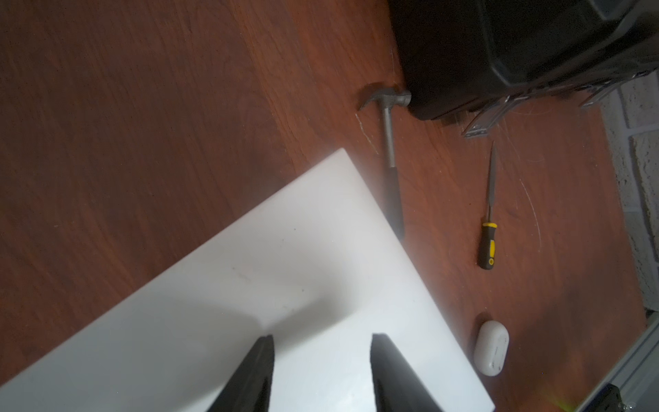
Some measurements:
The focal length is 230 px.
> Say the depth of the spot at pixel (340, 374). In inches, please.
About 4.2 in.
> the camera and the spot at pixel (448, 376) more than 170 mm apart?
No.
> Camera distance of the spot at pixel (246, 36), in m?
About 0.233 m.
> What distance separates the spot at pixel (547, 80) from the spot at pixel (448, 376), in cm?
About 26.1 cm.
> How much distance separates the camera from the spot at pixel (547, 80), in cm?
About 21.7 cm.
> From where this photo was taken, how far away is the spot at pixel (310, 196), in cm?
About 10.4 cm.
